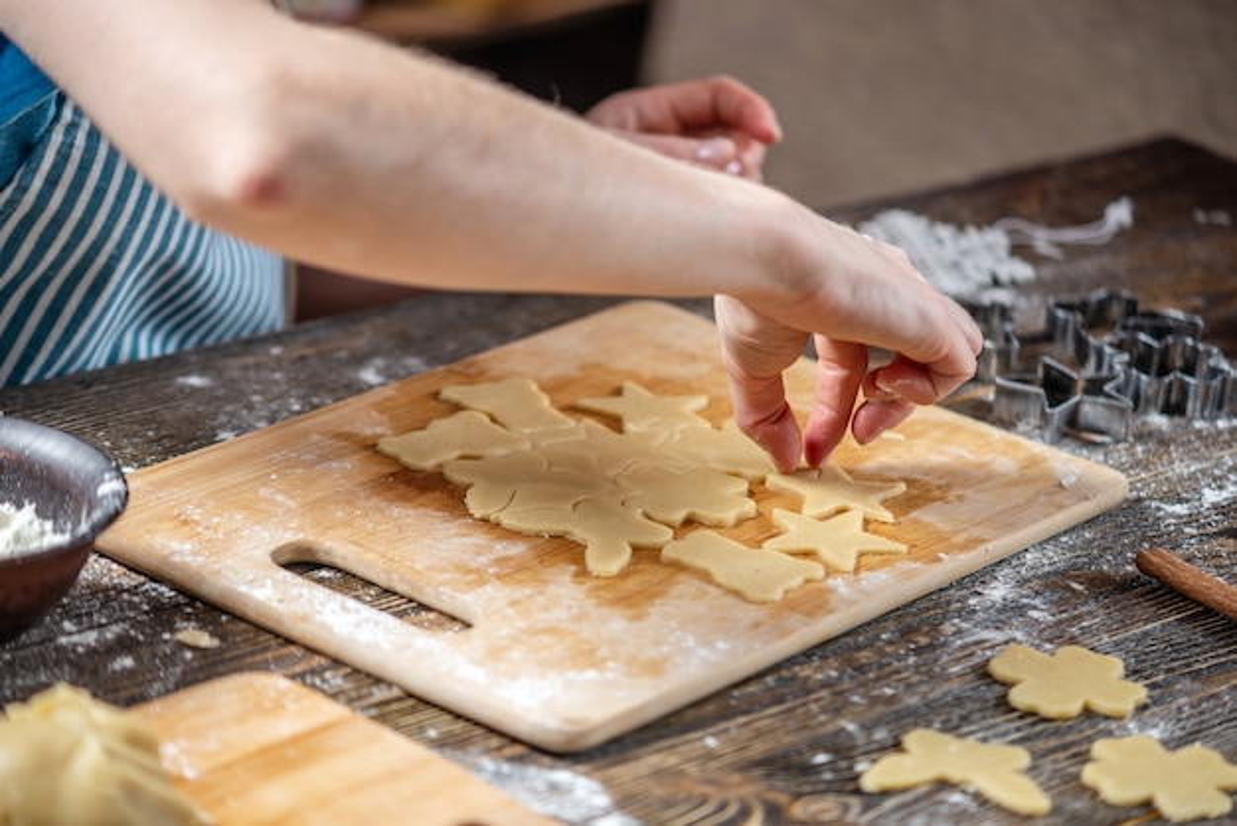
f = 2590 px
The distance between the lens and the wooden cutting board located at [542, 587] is 39.3 inches.
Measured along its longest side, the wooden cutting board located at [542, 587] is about 15.8 inches.
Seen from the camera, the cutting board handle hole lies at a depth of 39.7 inches.
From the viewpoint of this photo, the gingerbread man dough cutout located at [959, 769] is 35.7 inches away.
